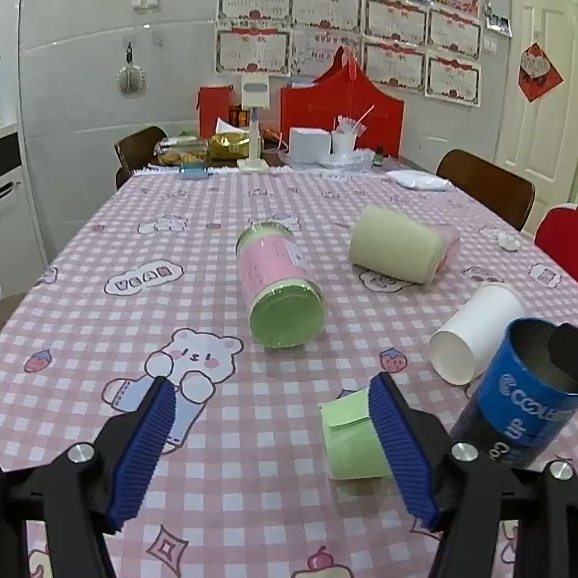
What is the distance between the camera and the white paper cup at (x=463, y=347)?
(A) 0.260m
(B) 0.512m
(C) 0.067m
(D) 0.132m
A
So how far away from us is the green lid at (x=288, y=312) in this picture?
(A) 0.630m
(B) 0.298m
B
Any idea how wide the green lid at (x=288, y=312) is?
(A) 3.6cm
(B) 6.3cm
B
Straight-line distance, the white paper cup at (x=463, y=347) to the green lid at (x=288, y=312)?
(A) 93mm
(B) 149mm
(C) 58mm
B
